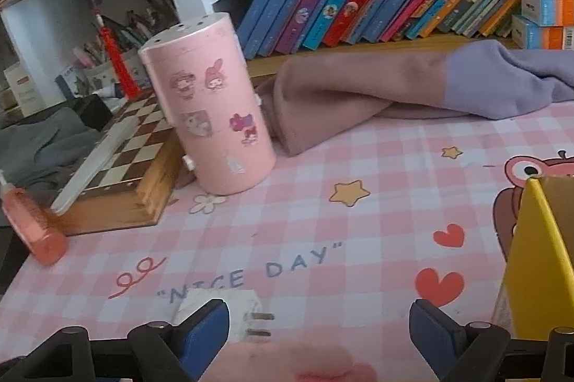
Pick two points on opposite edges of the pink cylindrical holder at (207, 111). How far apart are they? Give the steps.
Real size ≈ 8.1 cm
Opposite edges: (170, 124), (253, 90)
Size in pixels = √((253 - 170)² + (124 - 90)²) = 90 px
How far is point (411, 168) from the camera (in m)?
0.352
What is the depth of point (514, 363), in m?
0.079
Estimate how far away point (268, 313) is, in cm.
25.1
